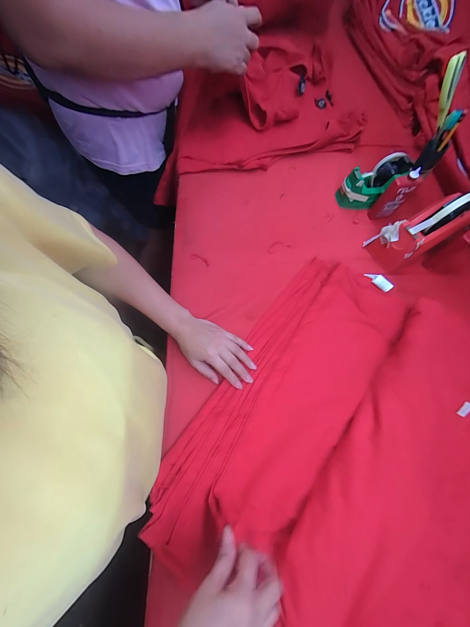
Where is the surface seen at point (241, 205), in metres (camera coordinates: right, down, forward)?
(0.015, -0.255, 0.534)

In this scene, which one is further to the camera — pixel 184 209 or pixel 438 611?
pixel 184 209

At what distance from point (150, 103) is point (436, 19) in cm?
88.3

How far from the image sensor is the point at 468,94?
1.722 ft

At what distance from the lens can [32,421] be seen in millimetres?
151

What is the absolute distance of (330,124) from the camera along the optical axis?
0.572m

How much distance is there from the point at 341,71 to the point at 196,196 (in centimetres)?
62.4

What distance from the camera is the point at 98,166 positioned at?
616 mm

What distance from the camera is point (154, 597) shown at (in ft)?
0.999

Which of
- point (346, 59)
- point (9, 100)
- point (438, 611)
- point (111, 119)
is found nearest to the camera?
point (438, 611)

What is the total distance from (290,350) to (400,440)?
8.08 inches

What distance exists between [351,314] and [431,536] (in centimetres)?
32.3

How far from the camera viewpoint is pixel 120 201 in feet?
2.547

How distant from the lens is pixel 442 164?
21.03 inches

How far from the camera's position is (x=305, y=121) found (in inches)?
24.77

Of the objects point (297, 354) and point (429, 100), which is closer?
point (297, 354)

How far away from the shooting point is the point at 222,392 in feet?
1.313

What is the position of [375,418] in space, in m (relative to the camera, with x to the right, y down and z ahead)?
(0.218, 0.162, 0.351)

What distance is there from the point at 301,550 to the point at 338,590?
60 millimetres

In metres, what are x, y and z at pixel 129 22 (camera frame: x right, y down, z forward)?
(-0.169, -0.466, 0.364)

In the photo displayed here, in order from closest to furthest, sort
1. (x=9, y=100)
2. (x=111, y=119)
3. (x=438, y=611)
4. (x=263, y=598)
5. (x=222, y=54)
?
(x=263, y=598)
(x=438, y=611)
(x=222, y=54)
(x=111, y=119)
(x=9, y=100)

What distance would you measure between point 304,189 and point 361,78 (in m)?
0.464

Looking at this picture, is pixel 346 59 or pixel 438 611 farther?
pixel 346 59
